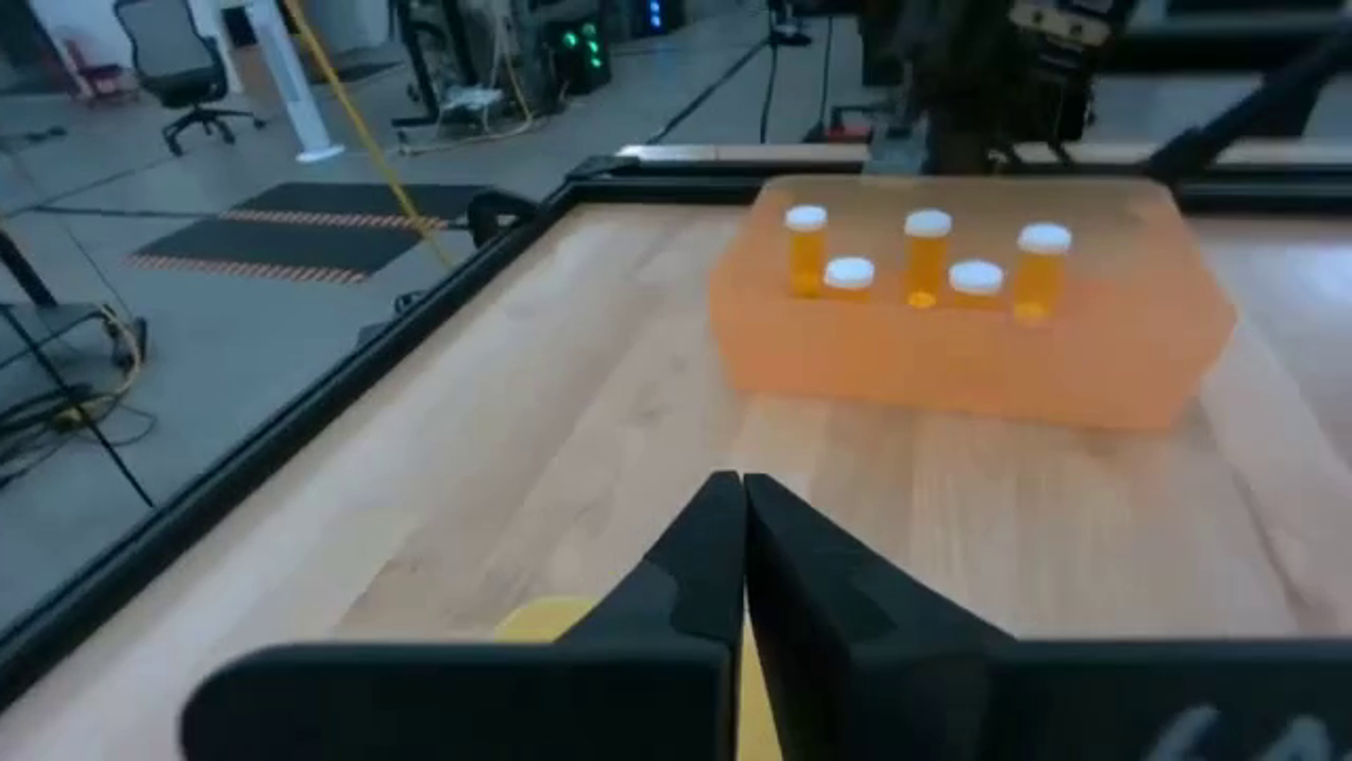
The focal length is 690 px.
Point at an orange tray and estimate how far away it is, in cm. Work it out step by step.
Pixel: (1101, 368)
Edge pixels: (710, 298), (1230, 305)
Apparent size = sqrt((1230 - 710)**2 + (305 - 298)**2) = 520 px
Actual size ~ 24.3 cm
Distance from the camera = focal length * actual size / apparent size = 690 * 24.3 / 520 = 32.2 cm
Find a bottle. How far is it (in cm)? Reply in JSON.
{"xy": [926, 223], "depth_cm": 42.3}
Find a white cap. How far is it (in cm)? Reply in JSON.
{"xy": [1044, 239], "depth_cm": 38.5}
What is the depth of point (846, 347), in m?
0.363
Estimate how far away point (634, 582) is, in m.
0.070
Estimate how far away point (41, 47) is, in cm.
439.1
